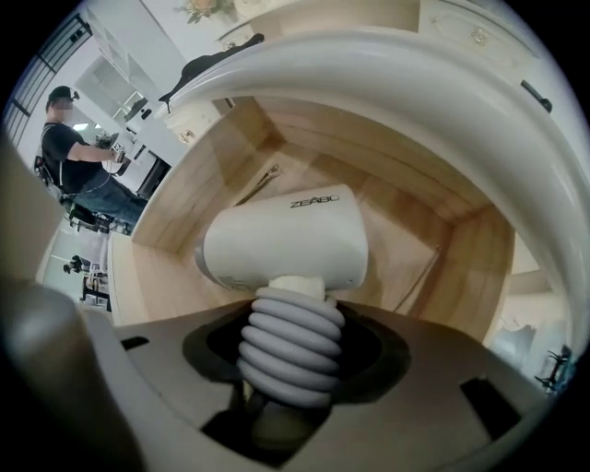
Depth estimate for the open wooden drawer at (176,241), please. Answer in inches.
Around 7.2 in.
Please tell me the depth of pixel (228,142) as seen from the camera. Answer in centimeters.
It's 15.9 cm away.
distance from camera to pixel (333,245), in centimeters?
Close to 6.8 cm.
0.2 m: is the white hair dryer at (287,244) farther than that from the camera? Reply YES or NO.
NO
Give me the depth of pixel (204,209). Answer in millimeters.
About 192 mm from the camera.
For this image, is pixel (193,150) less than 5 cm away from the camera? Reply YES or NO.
NO
